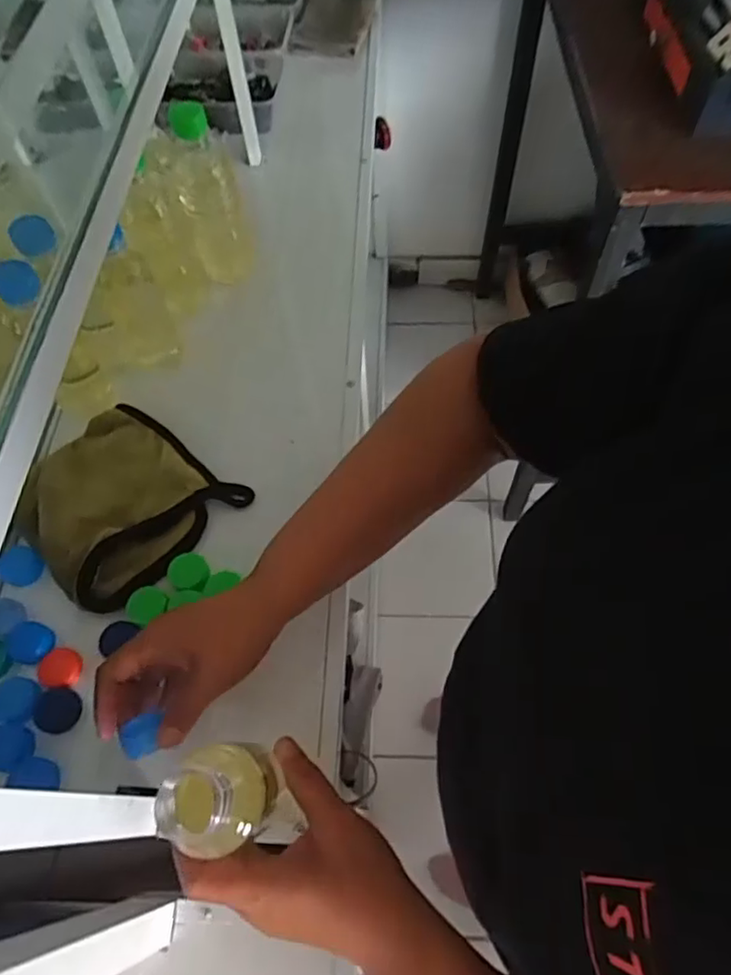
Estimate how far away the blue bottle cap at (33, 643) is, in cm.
47.2
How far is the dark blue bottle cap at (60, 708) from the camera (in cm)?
45.1
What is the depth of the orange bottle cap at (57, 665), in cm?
46.5
